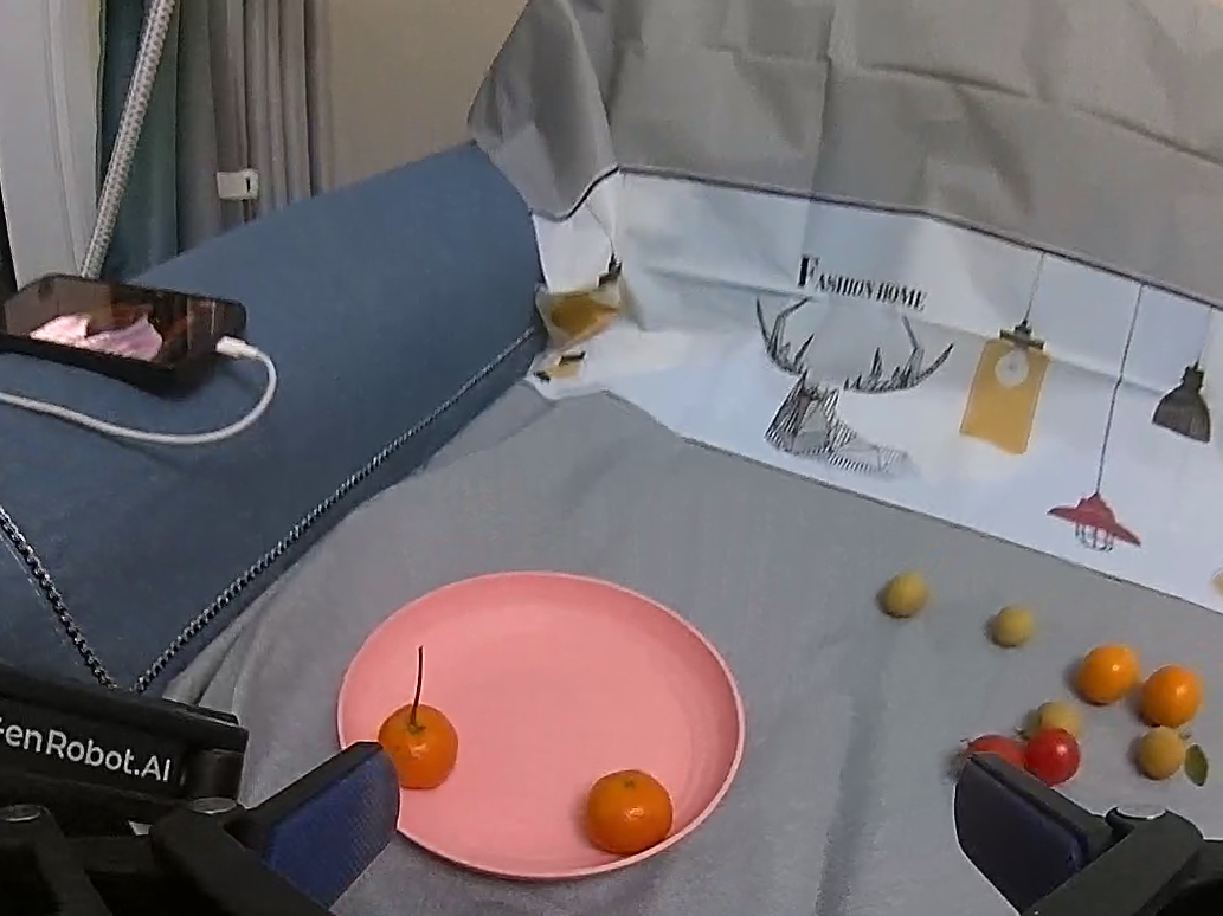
1. Which is further off, the blue sofa armrest or the phone?
a) the blue sofa armrest b) the phone
b
2. Could you tell me the width of the pink plate?
a) 20.0 cm b) 30.0 cm
a
3. What's the range from the camera to the pink plate?
a) 24.9 cm b) 46.8 cm
b
